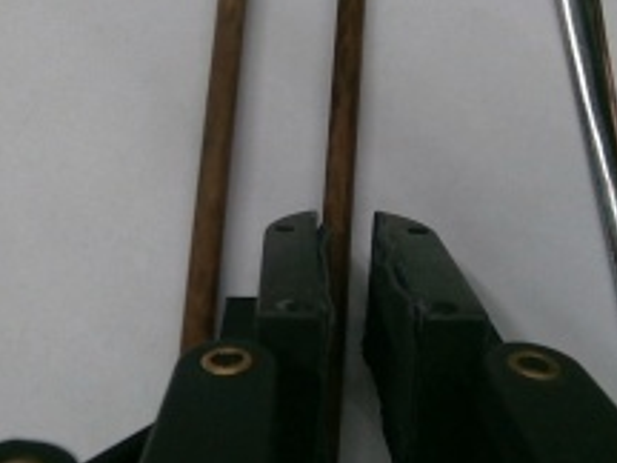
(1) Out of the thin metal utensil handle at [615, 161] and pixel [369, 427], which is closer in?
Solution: Pixel [369, 427].
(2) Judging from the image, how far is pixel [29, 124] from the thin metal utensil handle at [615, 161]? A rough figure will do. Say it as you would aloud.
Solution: Eleven centimetres.
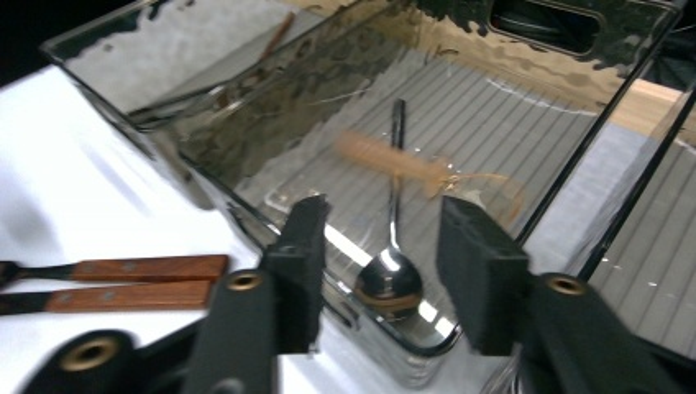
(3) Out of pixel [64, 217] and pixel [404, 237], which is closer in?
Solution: Pixel [404, 237].
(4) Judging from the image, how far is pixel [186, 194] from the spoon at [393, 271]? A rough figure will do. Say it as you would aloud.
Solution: Fifteen centimetres.
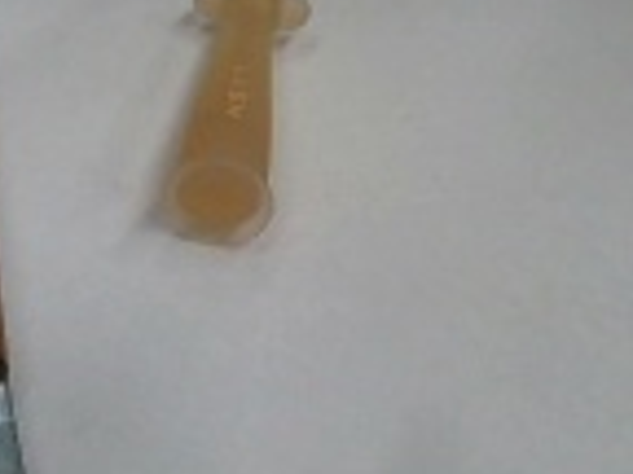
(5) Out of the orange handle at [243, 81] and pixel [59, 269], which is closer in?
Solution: Pixel [59, 269].
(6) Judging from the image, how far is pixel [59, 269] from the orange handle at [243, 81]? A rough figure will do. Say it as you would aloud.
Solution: Six centimetres.
